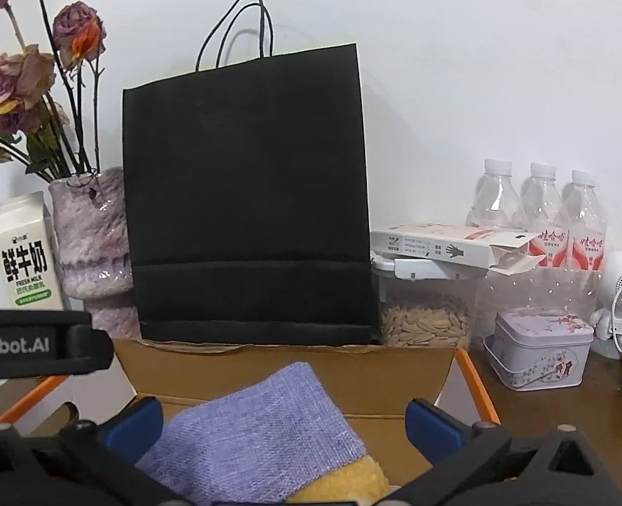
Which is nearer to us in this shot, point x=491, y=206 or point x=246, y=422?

point x=246, y=422

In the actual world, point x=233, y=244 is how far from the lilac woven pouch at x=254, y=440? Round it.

~0.21 metres

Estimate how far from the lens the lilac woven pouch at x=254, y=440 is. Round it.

~0.19 metres

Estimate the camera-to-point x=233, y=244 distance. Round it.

~0.36 metres

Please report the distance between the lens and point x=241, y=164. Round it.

~0.34 metres

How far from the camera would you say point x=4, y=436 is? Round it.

~0.06 metres

